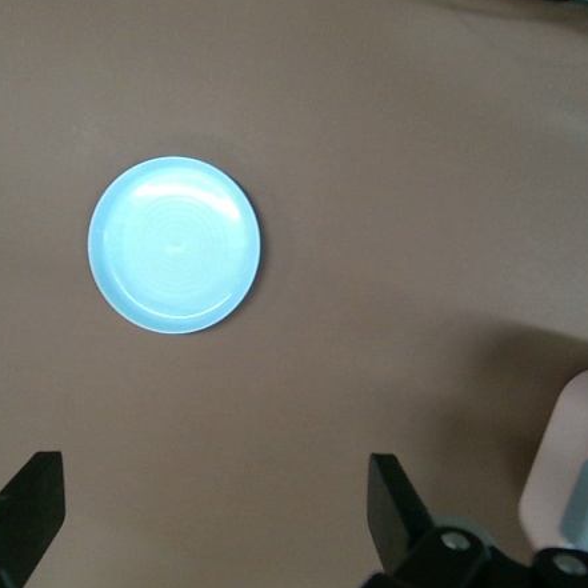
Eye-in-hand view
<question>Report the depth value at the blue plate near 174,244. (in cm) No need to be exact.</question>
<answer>55</answer>
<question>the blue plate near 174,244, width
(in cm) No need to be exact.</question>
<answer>18</answer>
